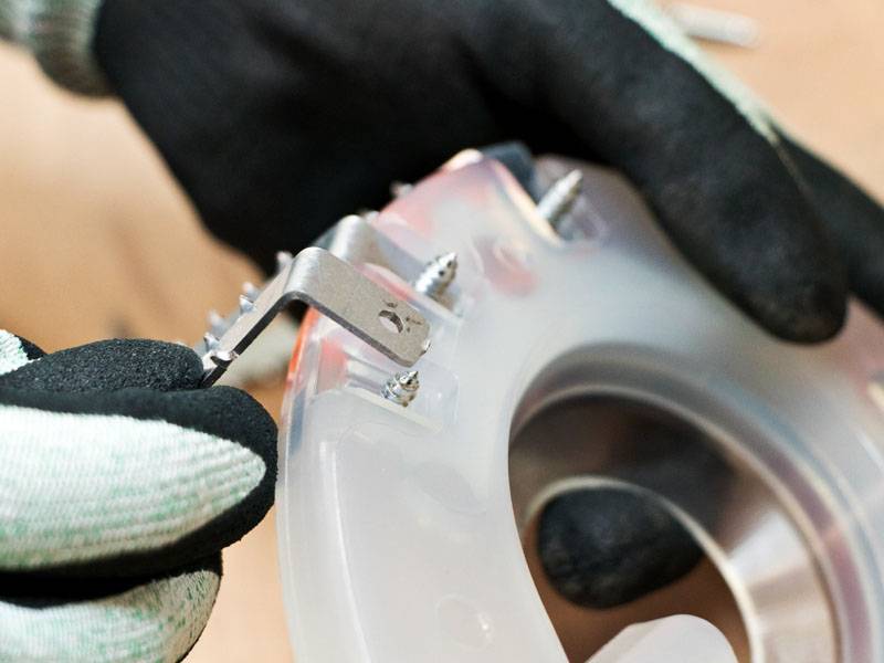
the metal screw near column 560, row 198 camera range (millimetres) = 258
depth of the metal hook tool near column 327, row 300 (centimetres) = 21
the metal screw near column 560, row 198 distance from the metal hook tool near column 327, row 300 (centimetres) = 7
